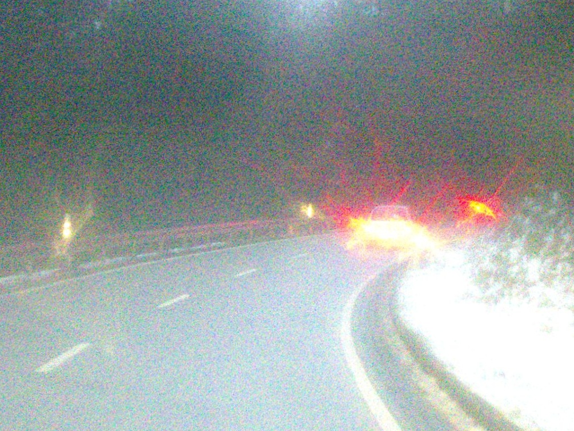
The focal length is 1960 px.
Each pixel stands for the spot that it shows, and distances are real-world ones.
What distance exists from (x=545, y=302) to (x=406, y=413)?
35.4 feet

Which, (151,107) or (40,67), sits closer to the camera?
(40,67)

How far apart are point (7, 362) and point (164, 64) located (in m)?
51.1

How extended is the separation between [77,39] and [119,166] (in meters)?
14.6

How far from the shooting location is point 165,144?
69.1 m

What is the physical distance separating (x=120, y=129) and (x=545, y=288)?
45.9m

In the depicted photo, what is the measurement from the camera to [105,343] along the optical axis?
2139 centimetres

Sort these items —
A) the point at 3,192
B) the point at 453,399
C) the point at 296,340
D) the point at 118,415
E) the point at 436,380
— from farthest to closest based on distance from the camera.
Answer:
1. the point at 3,192
2. the point at 296,340
3. the point at 436,380
4. the point at 453,399
5. the point at 118,415

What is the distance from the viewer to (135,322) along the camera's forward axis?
988 inches

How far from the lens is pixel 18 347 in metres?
20.1

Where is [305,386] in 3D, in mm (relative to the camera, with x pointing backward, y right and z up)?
(-16528, 153, -1430)

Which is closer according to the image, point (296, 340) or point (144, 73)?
point (296, 340)

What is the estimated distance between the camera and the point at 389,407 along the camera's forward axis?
597 inches

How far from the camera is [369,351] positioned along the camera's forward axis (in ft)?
68.7

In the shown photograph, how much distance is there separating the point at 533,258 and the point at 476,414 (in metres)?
15.0

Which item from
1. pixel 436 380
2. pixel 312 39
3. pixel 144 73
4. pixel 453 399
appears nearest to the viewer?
pixel 453 399

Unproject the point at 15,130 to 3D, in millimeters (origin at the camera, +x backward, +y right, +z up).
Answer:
(-54746, -7626, 2375)

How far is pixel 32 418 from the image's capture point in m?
13.9

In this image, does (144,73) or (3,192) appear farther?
(144,73)

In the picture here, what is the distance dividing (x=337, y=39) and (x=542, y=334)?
5346cm

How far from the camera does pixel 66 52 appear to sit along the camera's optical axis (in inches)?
2158

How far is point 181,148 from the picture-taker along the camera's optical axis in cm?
6895

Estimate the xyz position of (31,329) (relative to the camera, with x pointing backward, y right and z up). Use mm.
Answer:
(-23101, -3027, -1343)
